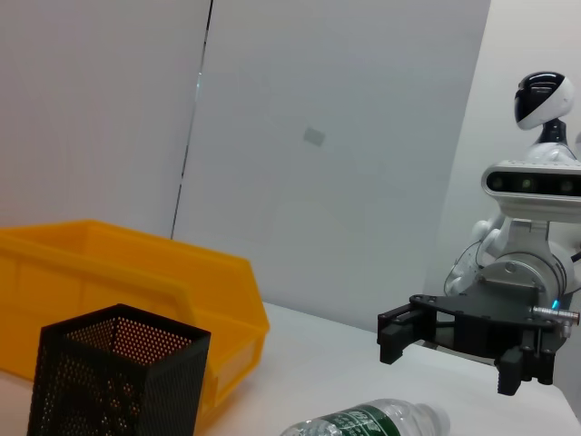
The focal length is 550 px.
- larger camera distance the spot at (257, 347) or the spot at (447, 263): the spot at (447, 263)
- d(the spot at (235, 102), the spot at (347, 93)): 6.6 in
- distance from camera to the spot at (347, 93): 31.3 in
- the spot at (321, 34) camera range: 31.3 in
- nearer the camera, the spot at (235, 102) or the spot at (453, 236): the spot at (235, 102)
